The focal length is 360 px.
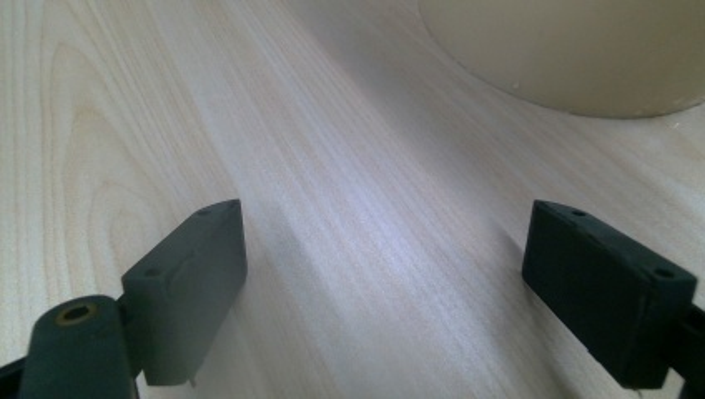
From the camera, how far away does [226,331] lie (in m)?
0.10

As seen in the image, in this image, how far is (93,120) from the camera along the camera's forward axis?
131mm

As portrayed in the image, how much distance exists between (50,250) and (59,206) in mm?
15

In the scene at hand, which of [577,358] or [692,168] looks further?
[692,168]

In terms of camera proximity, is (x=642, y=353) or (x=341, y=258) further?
(x=341, y=258)

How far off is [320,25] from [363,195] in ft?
0.28

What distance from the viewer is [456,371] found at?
0.09 meters

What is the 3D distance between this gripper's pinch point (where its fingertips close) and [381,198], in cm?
0.7

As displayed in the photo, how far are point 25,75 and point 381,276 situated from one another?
0.16m

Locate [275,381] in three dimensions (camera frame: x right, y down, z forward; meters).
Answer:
(-0.019, 0.045, 0.089)

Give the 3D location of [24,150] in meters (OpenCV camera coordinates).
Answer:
(-0.114, -0.017, 0.124)

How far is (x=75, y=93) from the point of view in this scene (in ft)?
0.45

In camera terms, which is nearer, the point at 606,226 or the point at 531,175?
the point at 606,226

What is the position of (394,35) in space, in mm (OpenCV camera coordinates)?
(18, -69, 153)

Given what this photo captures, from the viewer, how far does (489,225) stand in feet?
0.36

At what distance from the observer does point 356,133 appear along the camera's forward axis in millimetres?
127

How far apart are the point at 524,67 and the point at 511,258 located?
2.65 inches

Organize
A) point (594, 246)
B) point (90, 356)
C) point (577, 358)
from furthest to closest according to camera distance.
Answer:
point (577, 358), point (594, 246), point (90, 356)

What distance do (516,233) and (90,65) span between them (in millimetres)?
172

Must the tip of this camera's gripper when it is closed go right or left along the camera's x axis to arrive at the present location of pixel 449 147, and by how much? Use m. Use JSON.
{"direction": "right", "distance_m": 0.025}

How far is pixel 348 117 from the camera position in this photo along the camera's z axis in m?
0.13

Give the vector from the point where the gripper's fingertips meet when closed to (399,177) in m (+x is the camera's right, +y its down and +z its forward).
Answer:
(0.007, -0.014, 0.006)

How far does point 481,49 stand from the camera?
5.18 inches

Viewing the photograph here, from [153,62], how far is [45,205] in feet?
0.22

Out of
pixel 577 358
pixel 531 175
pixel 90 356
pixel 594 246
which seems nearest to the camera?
pixel 90 356

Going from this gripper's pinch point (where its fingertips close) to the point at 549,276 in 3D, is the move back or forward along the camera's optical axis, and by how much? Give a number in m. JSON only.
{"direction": "back", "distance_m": 0.031}

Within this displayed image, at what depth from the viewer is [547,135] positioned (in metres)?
0.13
